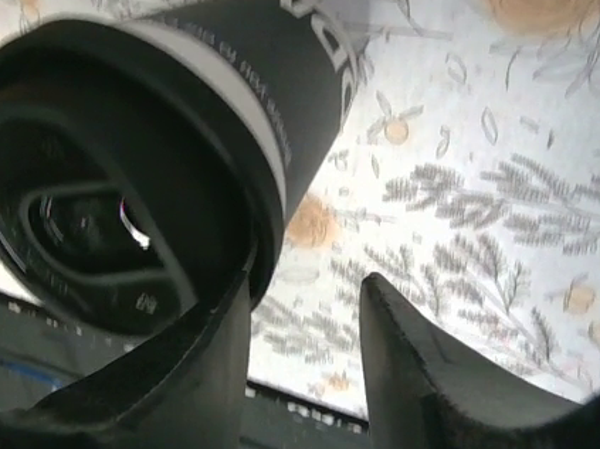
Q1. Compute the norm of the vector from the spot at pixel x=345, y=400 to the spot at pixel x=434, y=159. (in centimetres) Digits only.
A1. 15.3

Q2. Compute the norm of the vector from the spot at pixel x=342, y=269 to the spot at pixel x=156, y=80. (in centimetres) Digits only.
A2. 17.1

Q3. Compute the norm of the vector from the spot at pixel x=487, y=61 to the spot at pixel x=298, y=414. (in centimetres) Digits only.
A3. 22.5

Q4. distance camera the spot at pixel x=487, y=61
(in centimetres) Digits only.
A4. 21.1

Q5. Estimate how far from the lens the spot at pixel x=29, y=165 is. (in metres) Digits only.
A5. 0.140

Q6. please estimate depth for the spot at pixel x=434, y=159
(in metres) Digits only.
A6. 0.238

